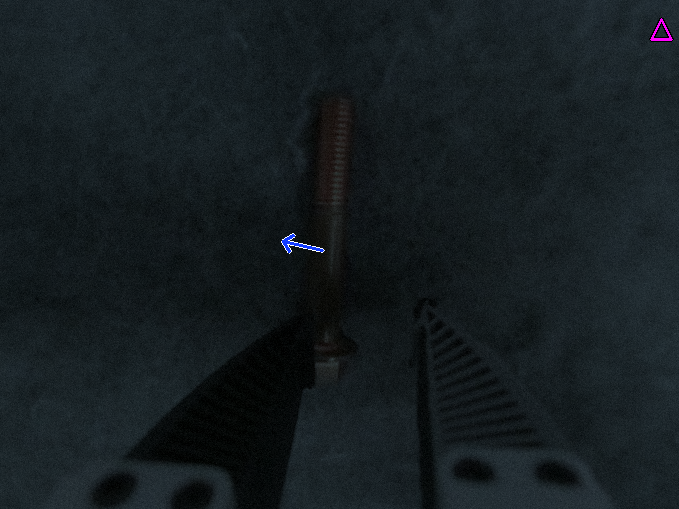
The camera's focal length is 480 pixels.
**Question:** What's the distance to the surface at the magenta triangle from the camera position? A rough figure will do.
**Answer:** ~12 centimetres

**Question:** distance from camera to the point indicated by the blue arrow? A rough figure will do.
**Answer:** ~13 centimetres

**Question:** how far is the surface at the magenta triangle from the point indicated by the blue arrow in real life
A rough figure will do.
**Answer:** ~11 centimetres

